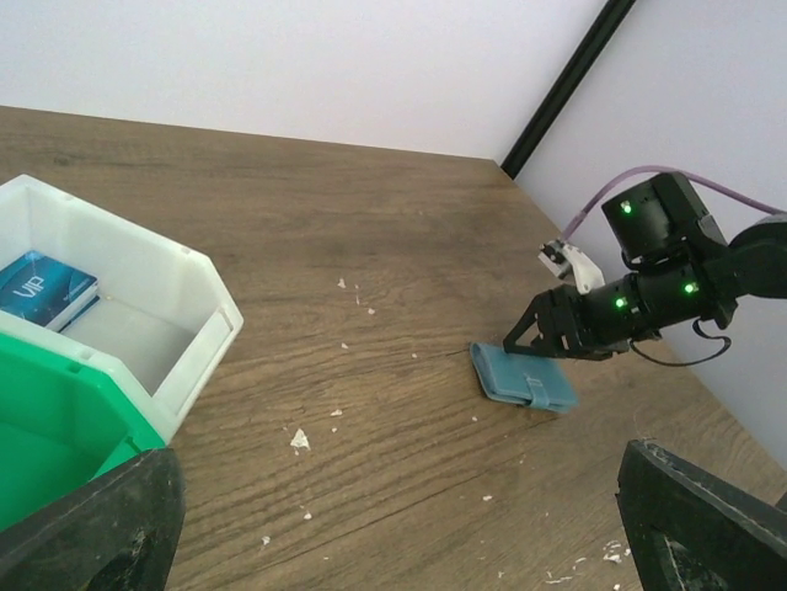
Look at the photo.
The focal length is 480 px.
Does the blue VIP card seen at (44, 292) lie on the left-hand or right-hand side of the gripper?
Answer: I'd say left.
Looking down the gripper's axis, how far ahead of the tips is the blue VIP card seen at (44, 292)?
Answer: Approx. 9.7 in.
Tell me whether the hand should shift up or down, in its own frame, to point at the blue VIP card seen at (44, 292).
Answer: It's down.
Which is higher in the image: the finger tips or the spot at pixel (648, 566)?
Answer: In the image, the finger tips appear higher than the spot at pixel (648, 566).
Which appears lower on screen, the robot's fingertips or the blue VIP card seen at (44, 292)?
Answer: In the picture, the robot's fingertips appear lower than the blue VIP card seen at (44, 292).
